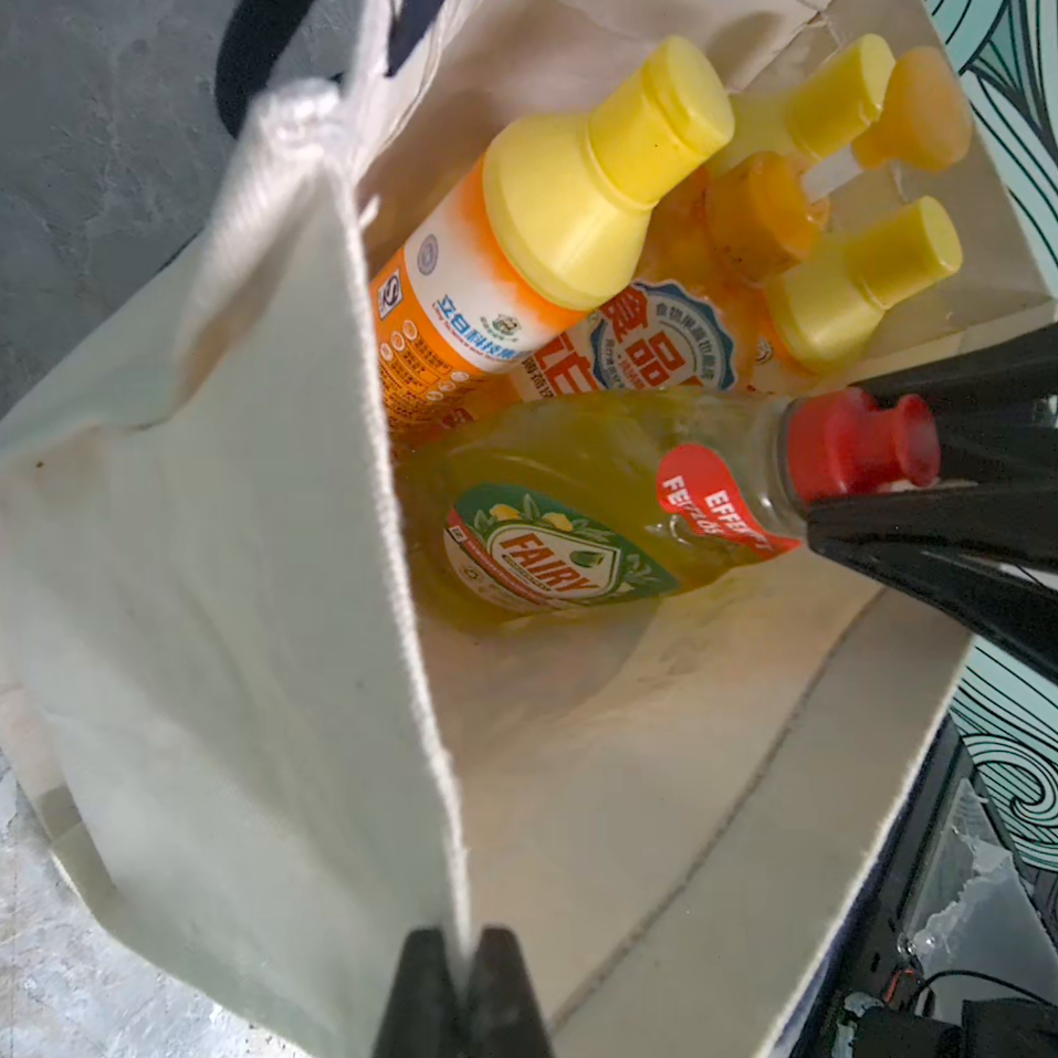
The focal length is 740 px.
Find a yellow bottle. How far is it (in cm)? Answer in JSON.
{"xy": [527, 245], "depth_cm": 21.3}
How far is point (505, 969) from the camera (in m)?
0.084
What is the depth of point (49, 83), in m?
0.343
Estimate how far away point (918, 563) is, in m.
0.181
